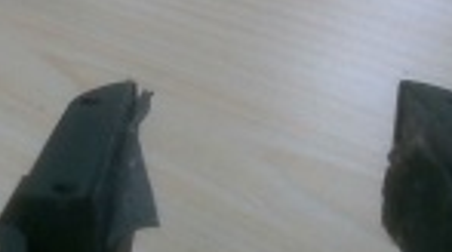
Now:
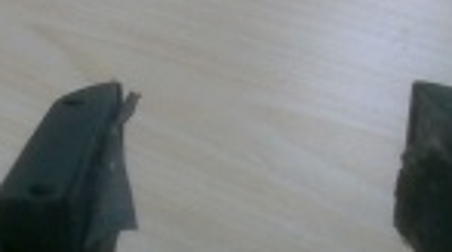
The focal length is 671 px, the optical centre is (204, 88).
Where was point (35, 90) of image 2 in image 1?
[45, 123]
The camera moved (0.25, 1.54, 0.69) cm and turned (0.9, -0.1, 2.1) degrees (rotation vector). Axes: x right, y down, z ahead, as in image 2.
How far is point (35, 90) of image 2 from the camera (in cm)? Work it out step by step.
Match in image 1: (45, 123)
Lens distortion: small
Corrected for the turn = (45, 123) rotated by (-0.9, 0.1, -2.1) degrees = (48, 139)
Disparity in y = 139 - 90 = 49 px
Pixels from centre = 139 - 88 = 51 px
Depth = (focal length * move down - pixels from centre * move ahead) / disparity = (671 * 1.54 - 51 * 0.69) / 49 = (1033.34 - 35.19) / 49 = 998.15 / 49 = 20.4 cm
